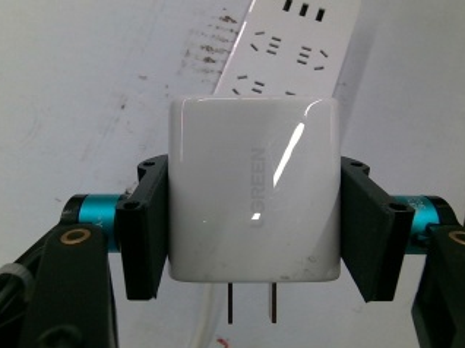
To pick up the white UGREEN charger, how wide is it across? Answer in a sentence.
The estimated width of the white UGREEN charger is 0.051 meters.
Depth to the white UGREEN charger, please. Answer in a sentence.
In this image, the depth of the white UGREEN charger is roughly 0.096 meters.
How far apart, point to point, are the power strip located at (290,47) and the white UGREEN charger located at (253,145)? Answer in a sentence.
distance from the power strip located at (290,47) to the white UGREEN charger located at (253,145) is roughly 0.187 meters
